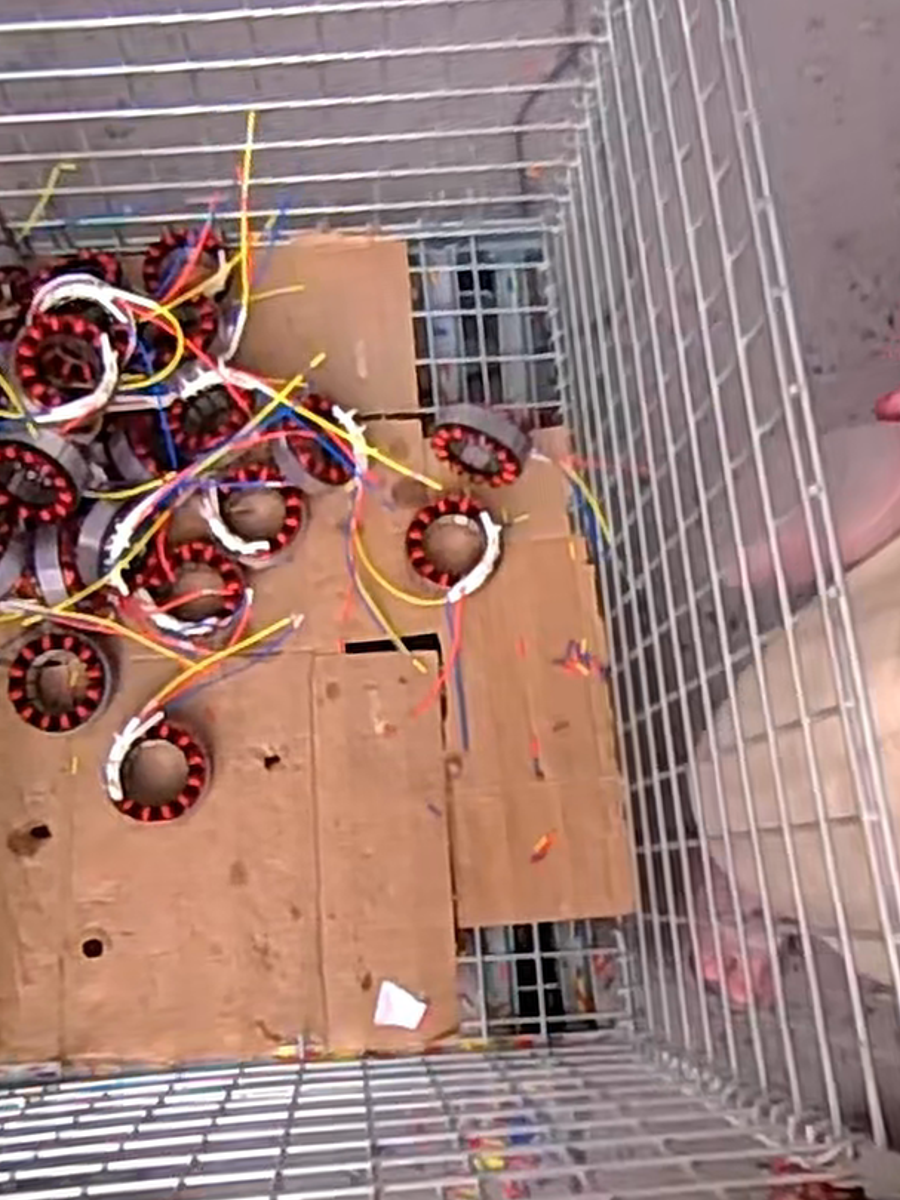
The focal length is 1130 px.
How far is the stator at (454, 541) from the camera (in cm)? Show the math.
Edges: (454, 493), (454, 602)
Actual span ≈ 9.6 cm
Span in pixels = 602 − 493 = 109 px
Distance from the camera = focal length × actual span / span in pixels = 1130 × 9.6 / 109 = 99.5 cm
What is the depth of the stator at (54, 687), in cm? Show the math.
Edges: (6, 680), (114, 680)
Actual span ≈ 9.3 cm
Span in pixels = 114 − 6 = 108 px
Distance from the camera = focal length × actual span / span in pixels = 1130 × 9.3 / 108 = 97.3 cm
